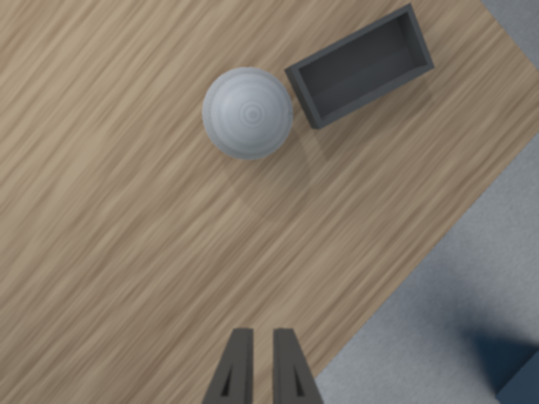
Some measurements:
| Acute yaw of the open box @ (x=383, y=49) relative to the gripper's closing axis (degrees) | 28 |
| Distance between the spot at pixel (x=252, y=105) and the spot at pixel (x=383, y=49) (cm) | 15.1 |
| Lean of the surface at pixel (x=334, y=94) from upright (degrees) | 90 |
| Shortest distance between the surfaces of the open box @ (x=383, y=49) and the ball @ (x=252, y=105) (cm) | 1.4 |
